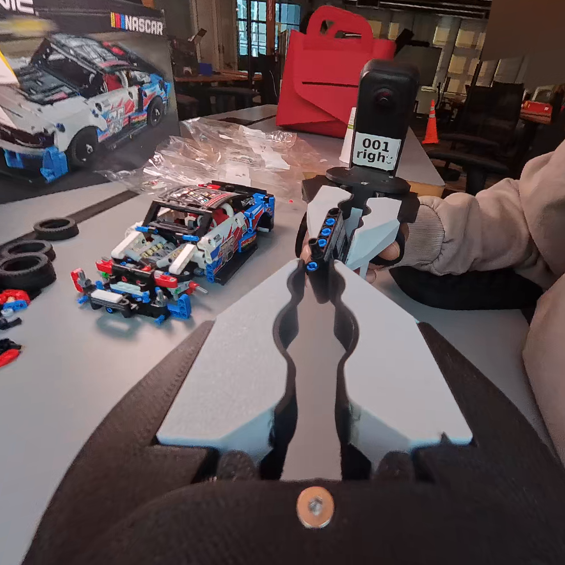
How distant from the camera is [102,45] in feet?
1.746

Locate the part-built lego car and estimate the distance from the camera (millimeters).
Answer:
[194, 242], 350 millimeters

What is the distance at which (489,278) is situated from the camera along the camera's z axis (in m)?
0.353

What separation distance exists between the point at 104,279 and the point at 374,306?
336 mm

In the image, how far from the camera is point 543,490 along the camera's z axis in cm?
5.0

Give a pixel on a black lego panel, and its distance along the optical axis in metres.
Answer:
[324, 242], 0.156 metres

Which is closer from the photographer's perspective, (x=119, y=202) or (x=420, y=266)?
(x=420, y=266)

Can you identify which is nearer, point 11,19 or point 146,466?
point 146,466

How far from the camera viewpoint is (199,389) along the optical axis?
0.076m

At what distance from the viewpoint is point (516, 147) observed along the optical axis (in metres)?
3.488

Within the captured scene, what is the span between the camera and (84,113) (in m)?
0.544

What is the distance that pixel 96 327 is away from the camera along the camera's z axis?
0.971 feet

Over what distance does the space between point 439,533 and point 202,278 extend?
1.137 ft

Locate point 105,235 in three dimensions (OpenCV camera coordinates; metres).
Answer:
(-0.227, -0.060, 0.442)

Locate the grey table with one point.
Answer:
[65,424]

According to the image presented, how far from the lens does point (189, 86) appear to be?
3040 millimetres

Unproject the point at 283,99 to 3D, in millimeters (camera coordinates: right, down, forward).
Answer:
(9, -564, 999)

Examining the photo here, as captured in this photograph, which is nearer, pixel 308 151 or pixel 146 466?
pixel 146 466

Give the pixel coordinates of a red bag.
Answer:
(332, 80)

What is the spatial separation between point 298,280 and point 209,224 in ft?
0.832

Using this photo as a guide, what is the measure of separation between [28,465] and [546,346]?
1.227ft
